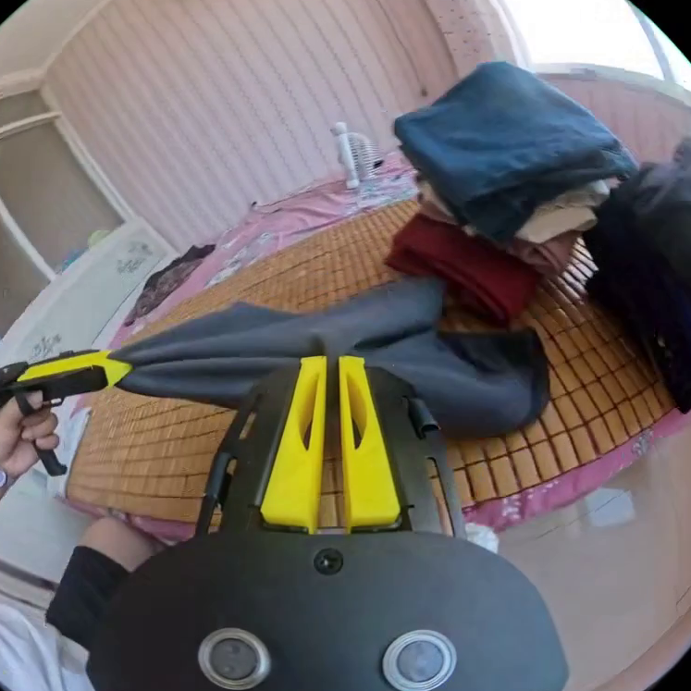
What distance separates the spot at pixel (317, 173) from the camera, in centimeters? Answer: Close to 216.9 cm.
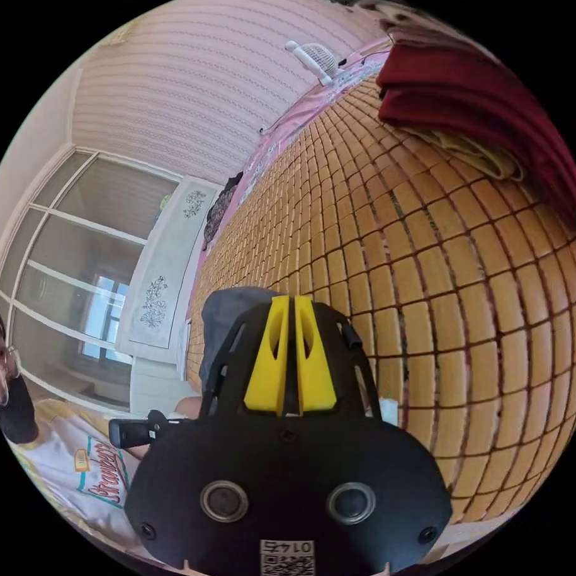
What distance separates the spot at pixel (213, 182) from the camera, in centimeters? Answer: Close to 237.2 cm.
